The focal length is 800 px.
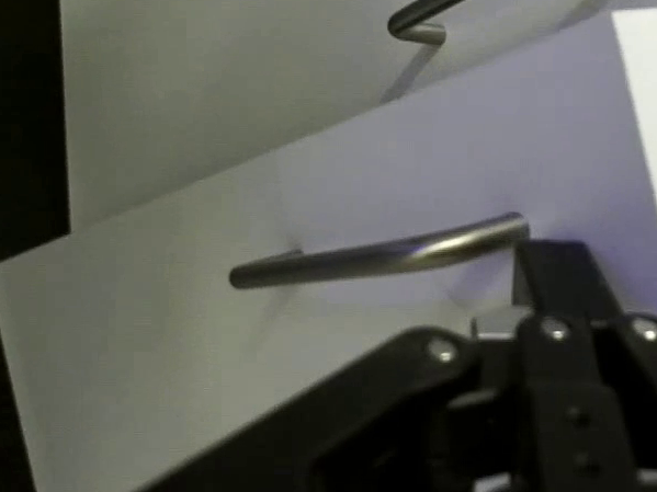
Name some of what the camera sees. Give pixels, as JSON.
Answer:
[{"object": "silver bar handle", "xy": [376, 254]}]

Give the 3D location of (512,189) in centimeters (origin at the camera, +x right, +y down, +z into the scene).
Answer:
(4.2, -1.3, 17.8)

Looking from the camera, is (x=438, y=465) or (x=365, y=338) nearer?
(x=438, y=465)

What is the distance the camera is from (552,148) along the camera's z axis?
16.9 centimetres

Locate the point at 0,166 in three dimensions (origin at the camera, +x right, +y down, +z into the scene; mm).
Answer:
(-353, -88, 907)

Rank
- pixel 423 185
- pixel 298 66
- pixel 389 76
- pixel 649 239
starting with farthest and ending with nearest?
pixel 298 66 > pixel 389 76 > pixel 423 185 > pixel 649 239

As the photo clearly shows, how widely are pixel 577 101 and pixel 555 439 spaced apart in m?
0.091

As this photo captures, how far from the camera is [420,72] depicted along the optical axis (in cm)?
34.3

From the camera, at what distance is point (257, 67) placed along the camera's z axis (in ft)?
1.592

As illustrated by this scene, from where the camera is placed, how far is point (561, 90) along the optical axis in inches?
6.52

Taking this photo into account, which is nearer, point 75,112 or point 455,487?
point 455,487

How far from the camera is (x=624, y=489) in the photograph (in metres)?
0.083

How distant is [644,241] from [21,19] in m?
0.923

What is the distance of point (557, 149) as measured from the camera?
0.550 ft

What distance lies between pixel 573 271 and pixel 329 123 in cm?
27.7

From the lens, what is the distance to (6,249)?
2.946 ft

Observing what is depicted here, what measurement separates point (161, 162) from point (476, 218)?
0.490m

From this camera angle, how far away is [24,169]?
0.919 m
